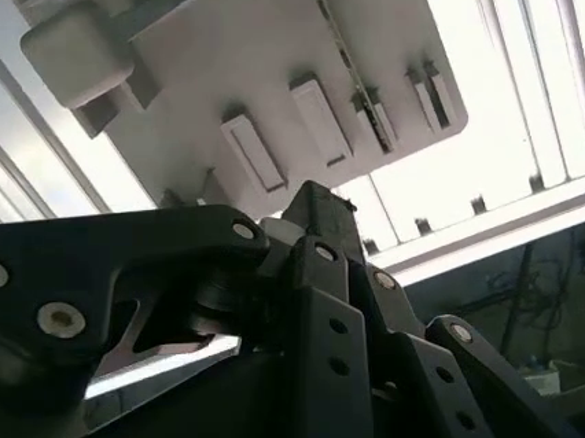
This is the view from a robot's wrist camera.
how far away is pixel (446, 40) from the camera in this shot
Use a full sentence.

The z-distance from the camera to pixel (446, 40) is 32.3 cm.

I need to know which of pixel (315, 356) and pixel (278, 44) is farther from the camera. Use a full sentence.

Seen from the camera, of pixel (315, 356) and pixel (278, 44) the further one is pixel (278, 44).

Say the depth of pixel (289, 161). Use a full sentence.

Pixel (289, 161) is at a depth of 35.3 cm.

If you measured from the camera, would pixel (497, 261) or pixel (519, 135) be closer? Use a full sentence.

Comparing pixel (497, 261) with pixel (519, 135), the nearer to the camera is pixel (519, 135).

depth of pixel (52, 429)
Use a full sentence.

From the look of it, pixel (52, 429) is 7.1 cm from the camera.

